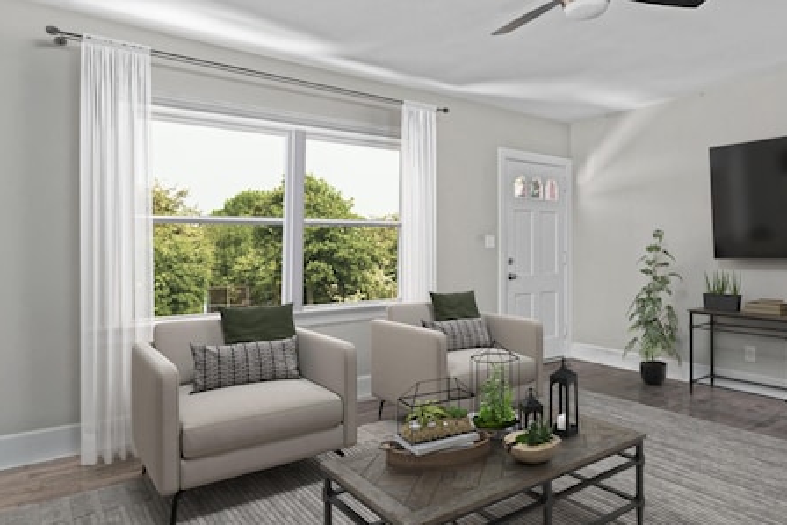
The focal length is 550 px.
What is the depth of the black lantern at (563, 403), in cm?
226.2
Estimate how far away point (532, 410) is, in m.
2.21
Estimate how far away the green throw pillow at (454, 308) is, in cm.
414.8
